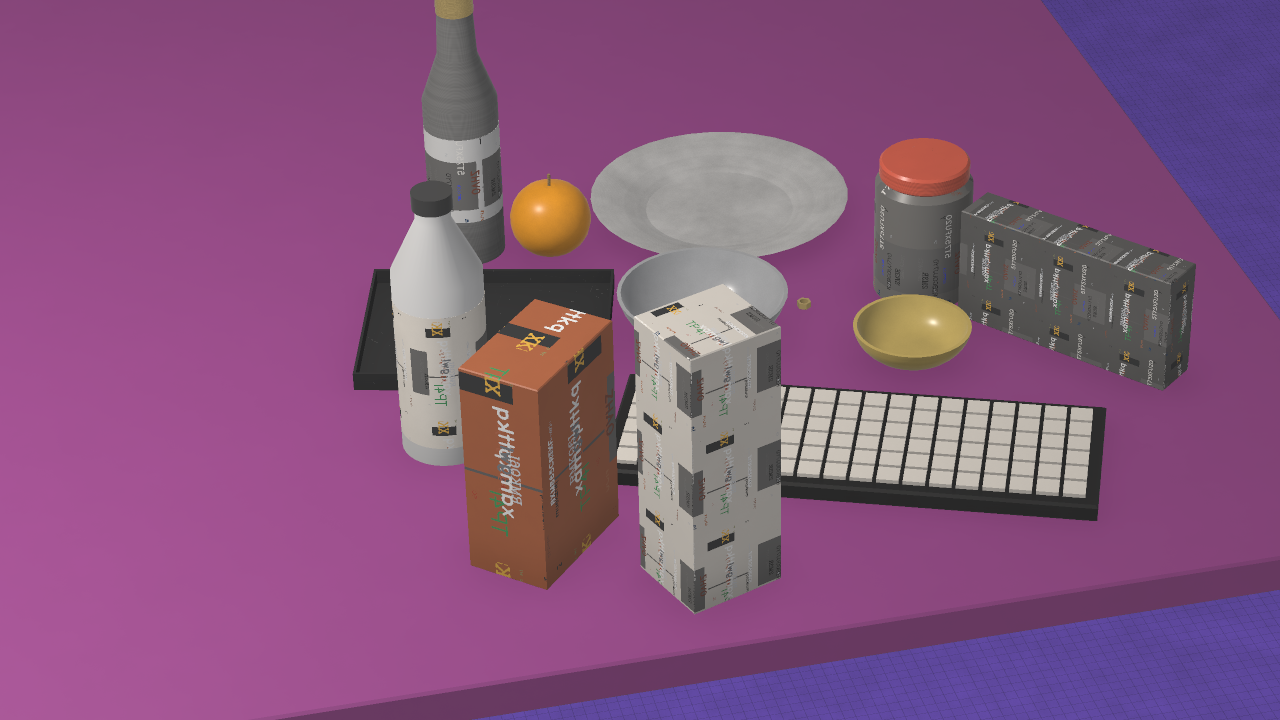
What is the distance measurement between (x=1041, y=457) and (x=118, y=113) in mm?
948

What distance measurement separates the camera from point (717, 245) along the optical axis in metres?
2.65

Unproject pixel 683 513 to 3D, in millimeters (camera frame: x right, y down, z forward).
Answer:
(29, 103, 2203)

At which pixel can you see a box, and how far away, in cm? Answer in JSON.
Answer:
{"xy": [539, 442], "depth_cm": 219.7}

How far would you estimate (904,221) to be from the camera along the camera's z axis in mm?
2513

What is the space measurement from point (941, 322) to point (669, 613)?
0.41m

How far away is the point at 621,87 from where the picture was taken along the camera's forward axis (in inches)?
113.61

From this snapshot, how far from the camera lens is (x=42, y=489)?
238.2 centimetres

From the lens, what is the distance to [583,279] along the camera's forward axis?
260.0 centimetres

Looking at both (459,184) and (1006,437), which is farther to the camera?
(459,184)

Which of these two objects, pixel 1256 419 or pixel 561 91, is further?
pixel 561 91

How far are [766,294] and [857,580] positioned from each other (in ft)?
1.14

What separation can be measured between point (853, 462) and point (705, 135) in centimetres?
50.1

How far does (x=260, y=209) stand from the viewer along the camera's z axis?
107.04 inches

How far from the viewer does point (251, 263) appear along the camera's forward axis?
264.5cm

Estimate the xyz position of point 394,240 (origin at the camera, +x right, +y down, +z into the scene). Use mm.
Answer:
(-201, -98, 2671)

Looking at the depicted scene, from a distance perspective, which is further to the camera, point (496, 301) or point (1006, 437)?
point (496, 301)

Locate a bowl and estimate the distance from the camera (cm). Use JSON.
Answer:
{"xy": [912, 331], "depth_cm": 252.7}

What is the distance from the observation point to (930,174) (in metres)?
2.50
